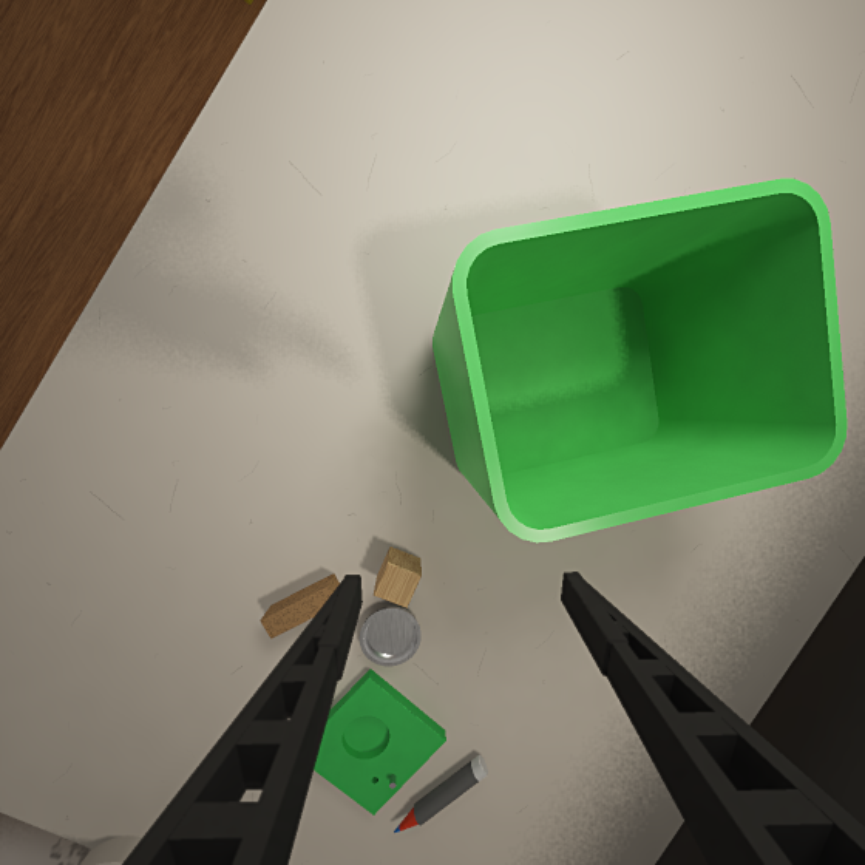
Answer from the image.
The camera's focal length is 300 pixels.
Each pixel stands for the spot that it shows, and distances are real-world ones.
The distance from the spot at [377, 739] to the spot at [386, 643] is 4 inches.
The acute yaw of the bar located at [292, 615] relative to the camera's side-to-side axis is 26°.
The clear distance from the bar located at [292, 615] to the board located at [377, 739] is 3 inches.
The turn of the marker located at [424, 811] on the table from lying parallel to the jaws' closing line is 36°.
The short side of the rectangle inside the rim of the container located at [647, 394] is 6 inches.
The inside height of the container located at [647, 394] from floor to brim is 5 inches.
